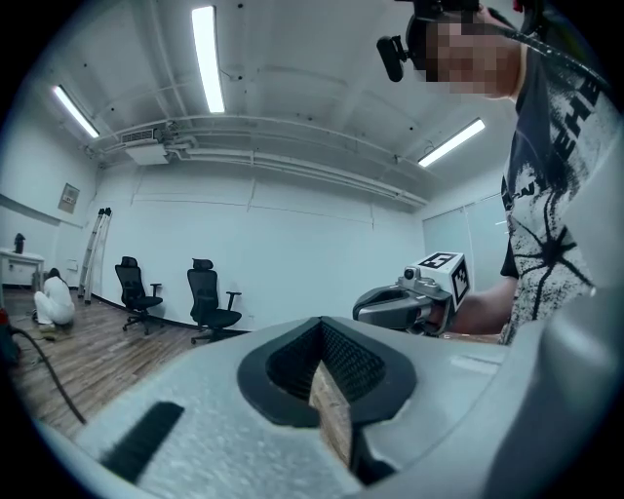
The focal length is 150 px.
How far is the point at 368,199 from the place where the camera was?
3084 mm

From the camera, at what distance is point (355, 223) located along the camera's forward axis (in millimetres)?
2879

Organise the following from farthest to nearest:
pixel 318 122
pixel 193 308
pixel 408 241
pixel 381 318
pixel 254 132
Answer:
pixel 408 241 → pixel 318 122 → pixel 254 132 → pixel 193 308 → pixel 381 318

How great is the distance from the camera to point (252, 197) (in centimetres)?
239.0

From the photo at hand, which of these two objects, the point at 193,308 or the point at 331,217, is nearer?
the point at 193,308

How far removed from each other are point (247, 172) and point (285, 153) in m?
0.784

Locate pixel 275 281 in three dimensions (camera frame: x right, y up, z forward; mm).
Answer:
(-659, -550, 2289)

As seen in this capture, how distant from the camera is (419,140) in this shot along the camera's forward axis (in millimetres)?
2082

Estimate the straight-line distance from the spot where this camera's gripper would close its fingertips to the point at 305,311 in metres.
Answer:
2.468

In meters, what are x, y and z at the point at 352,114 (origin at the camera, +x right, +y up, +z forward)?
(0.633, 2.341, 2.039)

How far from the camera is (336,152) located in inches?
106.31

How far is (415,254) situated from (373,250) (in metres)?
1.333

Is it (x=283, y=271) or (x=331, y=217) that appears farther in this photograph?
(x=331, y=217)

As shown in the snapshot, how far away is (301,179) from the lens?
2.706 m

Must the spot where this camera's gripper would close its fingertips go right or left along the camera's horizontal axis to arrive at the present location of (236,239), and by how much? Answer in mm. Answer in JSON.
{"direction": "left", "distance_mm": 1303}

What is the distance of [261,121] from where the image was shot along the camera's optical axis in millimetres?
2069

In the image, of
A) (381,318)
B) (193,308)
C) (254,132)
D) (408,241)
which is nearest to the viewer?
(381,318)

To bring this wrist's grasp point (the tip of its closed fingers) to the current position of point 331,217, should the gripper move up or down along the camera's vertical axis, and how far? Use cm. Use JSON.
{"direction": "up", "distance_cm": 60.9}

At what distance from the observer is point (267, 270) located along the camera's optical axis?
228.1 centimetres

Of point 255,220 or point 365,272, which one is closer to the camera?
point 255,220

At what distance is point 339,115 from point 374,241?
8.223 ft

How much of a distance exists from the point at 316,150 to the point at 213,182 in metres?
2.028

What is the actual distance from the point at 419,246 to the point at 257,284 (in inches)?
144.71

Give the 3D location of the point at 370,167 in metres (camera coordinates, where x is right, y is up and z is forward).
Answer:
(1.168, 1.750, 2.892)

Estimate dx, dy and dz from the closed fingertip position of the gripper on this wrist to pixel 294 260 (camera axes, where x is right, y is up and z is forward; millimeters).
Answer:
(-366, -175, 2318)

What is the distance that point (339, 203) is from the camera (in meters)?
2.860

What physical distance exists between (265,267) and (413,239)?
3459mm
